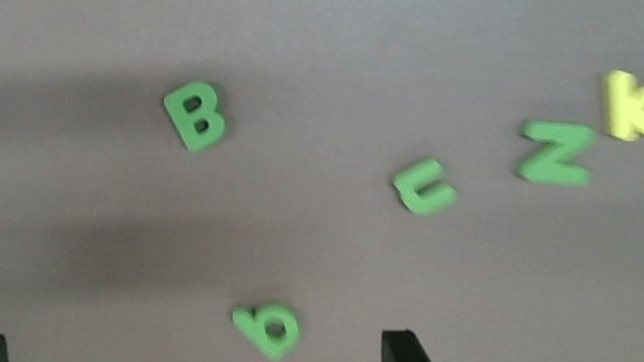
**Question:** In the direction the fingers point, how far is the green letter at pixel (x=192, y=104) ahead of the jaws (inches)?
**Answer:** 6.2 inches

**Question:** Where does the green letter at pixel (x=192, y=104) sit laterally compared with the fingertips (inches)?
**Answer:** Left by 0.4 inches

